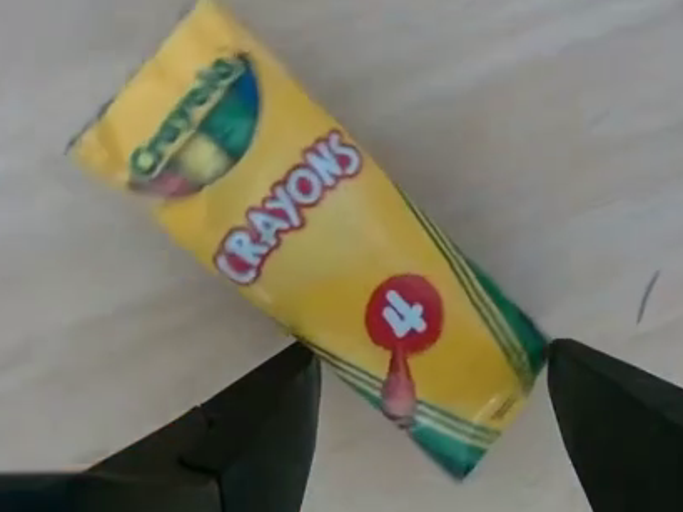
- deeper of the point at (333, 502) and the point at (560, 5): The point at (333, 502).
- the crayon pack at (318, 232) vs the point at (682, 417) closest: The point at (682, 417).
- closer to camera (the point at (304, 352) vs the point at (424, 466)): The point at (304, 352).
- the point at (555, 204) depth (from camera): 11.6 cm.
- the point at (471, 67) distance from viewpoint: 10.8 cm.
- est. distance the crayon pack at (318, 232) to the point at (424, 466): 7.0 cm.
